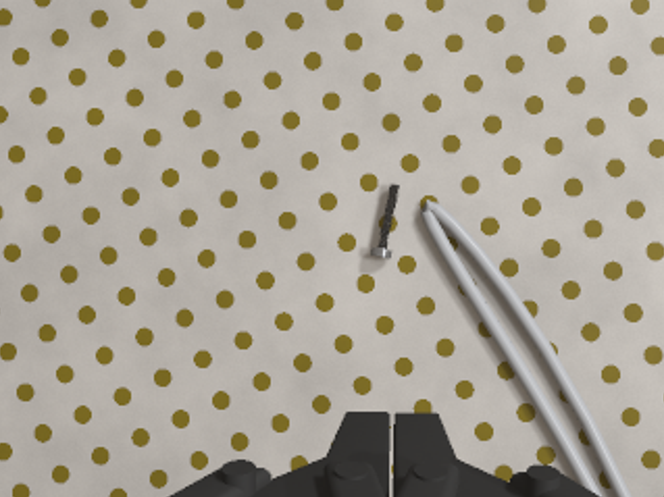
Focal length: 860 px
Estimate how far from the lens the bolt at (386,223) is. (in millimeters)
382

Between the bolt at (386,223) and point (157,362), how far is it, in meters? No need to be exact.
0.12

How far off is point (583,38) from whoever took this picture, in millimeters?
378

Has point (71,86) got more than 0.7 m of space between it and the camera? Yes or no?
No

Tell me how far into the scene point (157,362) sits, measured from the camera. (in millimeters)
402

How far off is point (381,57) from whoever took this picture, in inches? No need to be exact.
15

